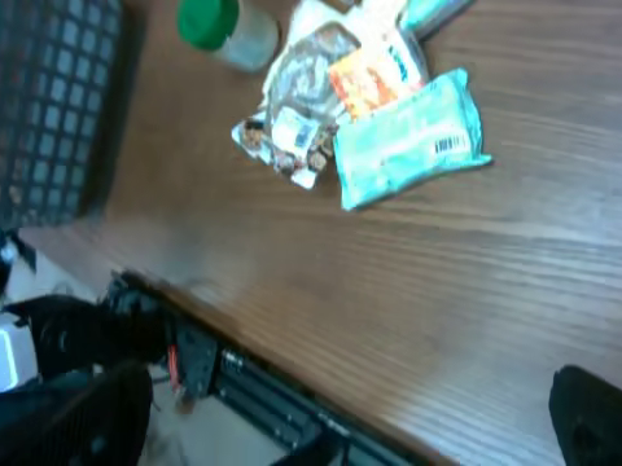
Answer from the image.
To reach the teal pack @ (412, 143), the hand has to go right.
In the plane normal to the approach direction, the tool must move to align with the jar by 12 cm left and 8 cm up.
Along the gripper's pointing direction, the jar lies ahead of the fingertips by 37 cm.
